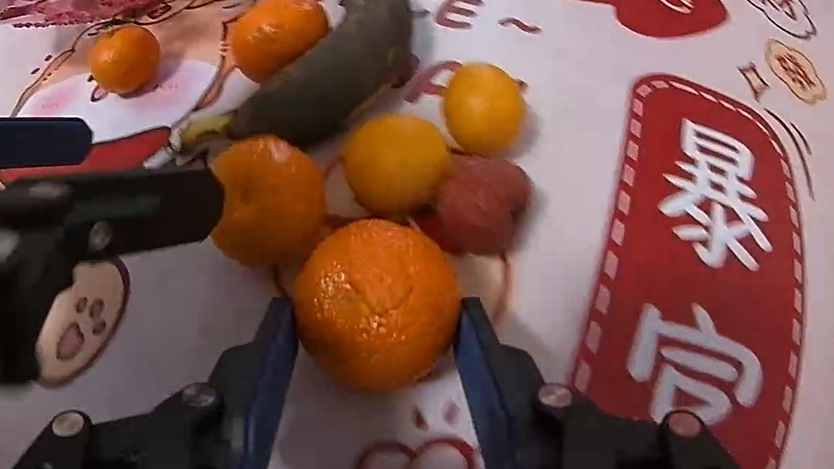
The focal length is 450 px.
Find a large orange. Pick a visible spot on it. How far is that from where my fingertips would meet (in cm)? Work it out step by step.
Where the fingertips would meet: at (378, 315), depth ≈ 12.9 cm
Large orange: at (377, 303), depth ≈ 10.2 cm
Forward = object depth − fingertip depth = 10.2 − 12.9 = -2.7 cm
Right of the fingertips ≈ -0.1 cm
Down from the fingertips ≈ -1.1 cm
Distance = √(forward² + right² + down²) = √((-2.7)² + (-0.1)² + (-1.1)²) = 2.9 cm
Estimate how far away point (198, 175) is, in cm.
10.1
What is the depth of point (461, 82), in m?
0.16
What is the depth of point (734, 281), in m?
0.12
